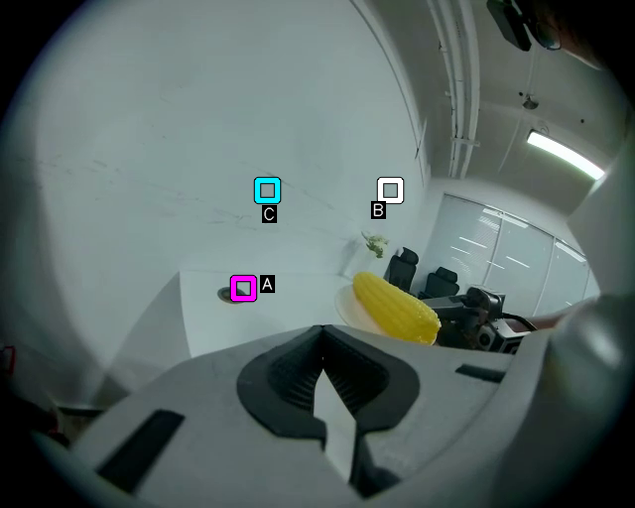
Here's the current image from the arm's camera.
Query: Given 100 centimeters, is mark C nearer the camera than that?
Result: yes
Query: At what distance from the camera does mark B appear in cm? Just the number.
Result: 102.4
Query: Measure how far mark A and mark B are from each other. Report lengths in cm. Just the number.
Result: 113.8
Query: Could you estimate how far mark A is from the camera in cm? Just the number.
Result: 37.9
